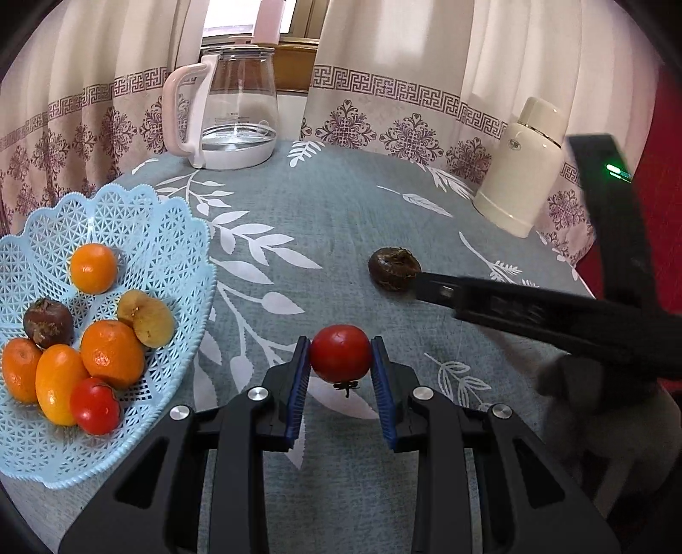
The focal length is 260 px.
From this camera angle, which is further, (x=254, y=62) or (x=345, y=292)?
(x=254, y=62)

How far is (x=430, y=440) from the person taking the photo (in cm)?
5.7

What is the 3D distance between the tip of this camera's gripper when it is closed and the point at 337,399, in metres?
0.031

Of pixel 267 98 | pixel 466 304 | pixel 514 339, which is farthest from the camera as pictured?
pixel 267 98

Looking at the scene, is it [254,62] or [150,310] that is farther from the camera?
[254,62]

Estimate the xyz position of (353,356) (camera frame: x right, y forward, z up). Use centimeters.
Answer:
(0.6, 10.8, -3.3)

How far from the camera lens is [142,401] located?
89mm

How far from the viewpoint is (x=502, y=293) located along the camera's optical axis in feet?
0.293

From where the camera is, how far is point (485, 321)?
0.306ft

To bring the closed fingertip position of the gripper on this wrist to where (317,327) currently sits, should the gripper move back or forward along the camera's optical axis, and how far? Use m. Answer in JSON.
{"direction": "forward", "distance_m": 0.036}

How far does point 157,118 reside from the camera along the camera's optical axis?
38.1 cm

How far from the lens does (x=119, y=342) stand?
9.3 cm

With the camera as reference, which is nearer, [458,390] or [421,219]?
[458,390]

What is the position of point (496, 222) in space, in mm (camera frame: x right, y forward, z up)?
(265, 377, 95)

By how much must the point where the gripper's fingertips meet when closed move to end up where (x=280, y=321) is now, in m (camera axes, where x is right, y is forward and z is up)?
(-0.037, 0.033, 0.008)

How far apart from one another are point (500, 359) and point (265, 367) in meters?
0.172

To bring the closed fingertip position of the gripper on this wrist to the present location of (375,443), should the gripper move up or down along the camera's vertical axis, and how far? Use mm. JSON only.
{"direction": "down", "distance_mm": 51}

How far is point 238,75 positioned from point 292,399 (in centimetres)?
39.1

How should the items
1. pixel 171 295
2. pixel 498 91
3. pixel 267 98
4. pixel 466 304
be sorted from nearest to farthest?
pixel 466 304
pixel 171 295
pixel 267 98
pixel 498 91

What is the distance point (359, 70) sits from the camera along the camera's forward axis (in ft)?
1.352

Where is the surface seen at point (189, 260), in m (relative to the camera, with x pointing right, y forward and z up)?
(-0.091, 0.142, 0.012)

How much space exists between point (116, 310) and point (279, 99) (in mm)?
546

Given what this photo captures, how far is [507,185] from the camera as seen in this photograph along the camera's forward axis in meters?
0.343

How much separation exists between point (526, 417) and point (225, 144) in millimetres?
457

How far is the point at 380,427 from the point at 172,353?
0.379ft

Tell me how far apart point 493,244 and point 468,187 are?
0.233 meters

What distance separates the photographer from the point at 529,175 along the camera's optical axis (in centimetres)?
31.2
